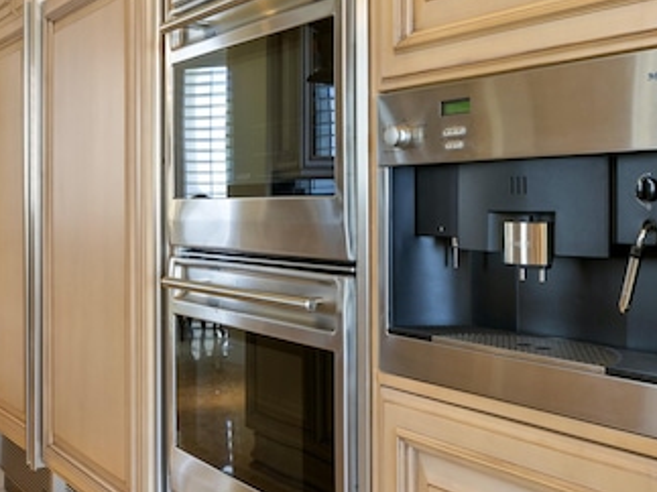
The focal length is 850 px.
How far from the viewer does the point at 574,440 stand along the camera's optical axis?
0.97 metres

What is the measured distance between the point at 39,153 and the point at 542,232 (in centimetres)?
186

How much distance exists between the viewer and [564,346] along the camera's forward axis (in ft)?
3.45

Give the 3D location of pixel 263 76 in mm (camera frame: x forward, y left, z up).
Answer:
(1545, 118, 310)

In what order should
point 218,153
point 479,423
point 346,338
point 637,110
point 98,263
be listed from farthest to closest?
1. point 98,263
2. point 218,153
3. point 346,338
4. point 479,423
5. point 637,110

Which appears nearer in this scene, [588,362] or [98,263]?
[588,362]

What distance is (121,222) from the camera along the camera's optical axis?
6.65ft

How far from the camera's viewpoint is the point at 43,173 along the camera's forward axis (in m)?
2.47

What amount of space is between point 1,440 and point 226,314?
1.99m

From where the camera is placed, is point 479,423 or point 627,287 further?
point 479,423

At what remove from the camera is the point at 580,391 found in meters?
0.95

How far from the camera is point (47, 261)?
2462 millimetres

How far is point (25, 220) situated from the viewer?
8.52ft

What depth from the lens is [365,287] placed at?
129 cm

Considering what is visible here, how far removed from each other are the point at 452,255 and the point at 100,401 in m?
1.22

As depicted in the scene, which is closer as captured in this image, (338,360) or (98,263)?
(338,360)

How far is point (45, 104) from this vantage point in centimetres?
245

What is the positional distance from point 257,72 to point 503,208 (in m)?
0.64

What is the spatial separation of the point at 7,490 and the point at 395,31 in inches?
109

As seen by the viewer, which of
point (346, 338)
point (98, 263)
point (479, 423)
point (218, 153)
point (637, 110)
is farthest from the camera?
point (98, 263)

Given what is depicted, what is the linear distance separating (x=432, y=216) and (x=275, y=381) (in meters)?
0.49

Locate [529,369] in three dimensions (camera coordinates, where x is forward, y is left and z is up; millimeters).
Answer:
(1014, -238, -145)

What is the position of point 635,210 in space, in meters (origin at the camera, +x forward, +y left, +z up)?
(0.95, -0.34, 0.04)
